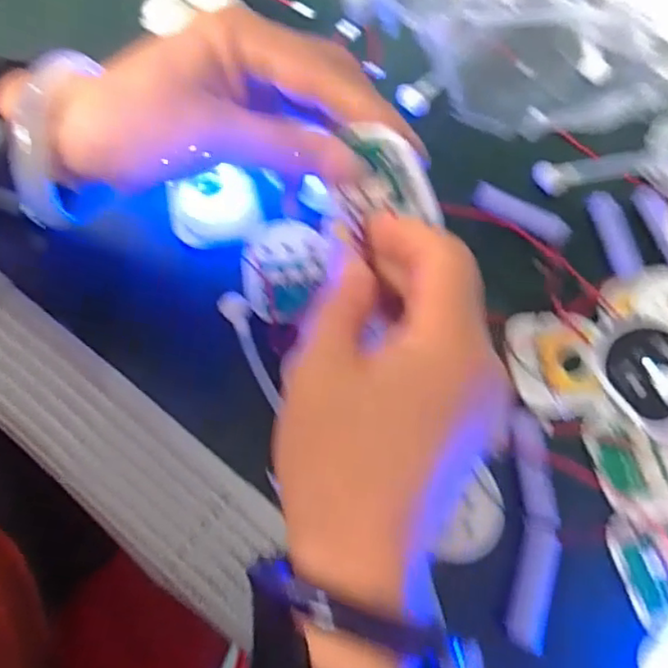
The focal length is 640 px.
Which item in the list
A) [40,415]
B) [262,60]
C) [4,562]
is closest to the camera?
[262,60]

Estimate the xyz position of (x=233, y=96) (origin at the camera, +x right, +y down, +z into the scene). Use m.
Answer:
(-0.037, -0.088, 0.228)

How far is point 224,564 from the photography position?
299 mm

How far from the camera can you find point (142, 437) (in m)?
0.312

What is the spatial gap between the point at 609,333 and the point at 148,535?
0.837 feet

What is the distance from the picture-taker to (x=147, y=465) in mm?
308

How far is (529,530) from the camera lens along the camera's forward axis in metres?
0.315

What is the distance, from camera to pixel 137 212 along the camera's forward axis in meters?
0.342

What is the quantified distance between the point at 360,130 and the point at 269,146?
0.034m

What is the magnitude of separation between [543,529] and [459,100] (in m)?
0.256

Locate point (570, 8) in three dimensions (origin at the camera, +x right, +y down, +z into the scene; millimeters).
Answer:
(147, -204, 399)

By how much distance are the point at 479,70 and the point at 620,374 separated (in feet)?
0.669

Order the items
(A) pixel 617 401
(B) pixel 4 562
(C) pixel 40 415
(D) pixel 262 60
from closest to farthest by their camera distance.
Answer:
1. (D) pixel 262 60
2. (C) pixel 40 415
3. (A) pixel 617 401
4. (B) pixel 4 562

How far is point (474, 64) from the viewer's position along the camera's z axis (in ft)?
1.311

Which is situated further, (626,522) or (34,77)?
(626,522)

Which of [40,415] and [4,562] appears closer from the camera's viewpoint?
[40,415]

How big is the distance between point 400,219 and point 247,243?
5.33 inches

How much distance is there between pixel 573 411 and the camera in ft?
1.130

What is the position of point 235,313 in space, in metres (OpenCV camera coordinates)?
(-0.052, -0.011, 0.333)

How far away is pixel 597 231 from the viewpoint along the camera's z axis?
378mm

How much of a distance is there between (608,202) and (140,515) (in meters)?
0.306

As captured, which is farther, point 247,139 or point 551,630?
point 551,630

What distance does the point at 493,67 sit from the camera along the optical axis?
40.5cm
